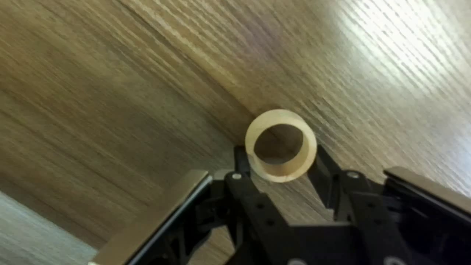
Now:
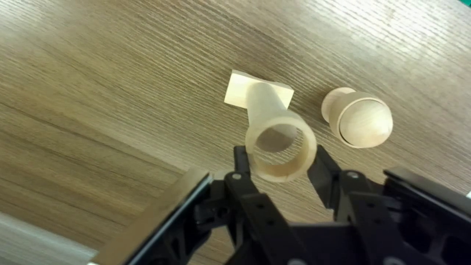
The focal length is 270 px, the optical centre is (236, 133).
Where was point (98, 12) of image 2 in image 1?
out of view
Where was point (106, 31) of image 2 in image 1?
out of view
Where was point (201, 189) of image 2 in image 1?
on the gripper
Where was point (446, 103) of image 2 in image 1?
out of view
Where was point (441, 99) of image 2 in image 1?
out of view
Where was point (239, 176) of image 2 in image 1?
on the gripper
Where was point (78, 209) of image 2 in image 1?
out of view
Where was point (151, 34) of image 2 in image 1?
out of view
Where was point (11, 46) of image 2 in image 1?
out of view
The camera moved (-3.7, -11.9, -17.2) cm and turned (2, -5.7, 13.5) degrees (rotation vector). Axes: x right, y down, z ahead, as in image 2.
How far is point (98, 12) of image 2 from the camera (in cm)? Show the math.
Match in image 1: out of view, so can't triangulate
Estimated depth: about 26.3 cm
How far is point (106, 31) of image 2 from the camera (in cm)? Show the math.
Match in image 1: out of view, so can't triangulate
Estimated depth: about 26.9 cm
